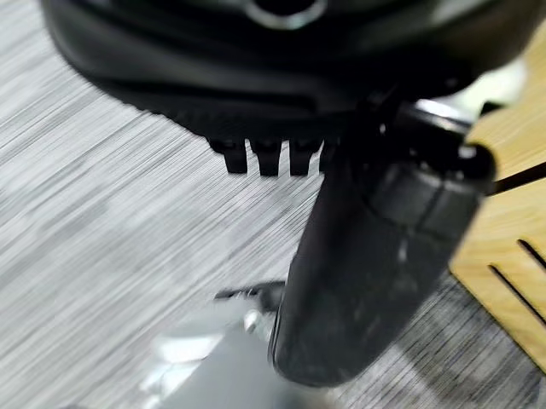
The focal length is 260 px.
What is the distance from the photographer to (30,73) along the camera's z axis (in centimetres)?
65.6

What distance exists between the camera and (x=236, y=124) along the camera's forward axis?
0.214 ft

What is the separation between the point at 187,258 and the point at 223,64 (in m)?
0.581

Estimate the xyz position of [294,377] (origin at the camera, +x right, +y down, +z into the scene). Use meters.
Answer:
(0.003, 0.052, 0.083)

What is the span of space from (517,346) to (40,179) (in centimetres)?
114.2

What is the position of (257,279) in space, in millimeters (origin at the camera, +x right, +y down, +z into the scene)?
(-64, 142, 570)

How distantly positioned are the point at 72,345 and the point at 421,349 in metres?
0.727

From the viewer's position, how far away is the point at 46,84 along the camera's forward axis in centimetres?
65.1

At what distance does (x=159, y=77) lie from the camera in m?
0.046

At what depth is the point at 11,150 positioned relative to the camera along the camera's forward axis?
61.0 centimetres

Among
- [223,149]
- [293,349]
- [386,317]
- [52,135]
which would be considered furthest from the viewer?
[52,135]

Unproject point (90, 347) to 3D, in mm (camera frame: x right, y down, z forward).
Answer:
(-398, 270, 523)

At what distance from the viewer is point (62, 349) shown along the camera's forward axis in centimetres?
51.9

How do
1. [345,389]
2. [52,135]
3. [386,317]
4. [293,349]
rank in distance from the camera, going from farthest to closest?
1. [52,135]
2. [345,389]
3. [293,349]
4. [386,317]

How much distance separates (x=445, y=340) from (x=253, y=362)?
577mm

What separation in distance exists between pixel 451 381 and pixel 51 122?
1.097 meters

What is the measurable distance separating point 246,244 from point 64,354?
426mm

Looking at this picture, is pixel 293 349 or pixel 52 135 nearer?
pixel 293 349

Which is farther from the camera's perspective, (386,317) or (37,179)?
(37,179)

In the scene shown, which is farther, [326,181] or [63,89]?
[63,89]

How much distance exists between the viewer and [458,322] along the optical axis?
0.565 metres

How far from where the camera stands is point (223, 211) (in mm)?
599

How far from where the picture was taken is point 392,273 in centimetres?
5.4
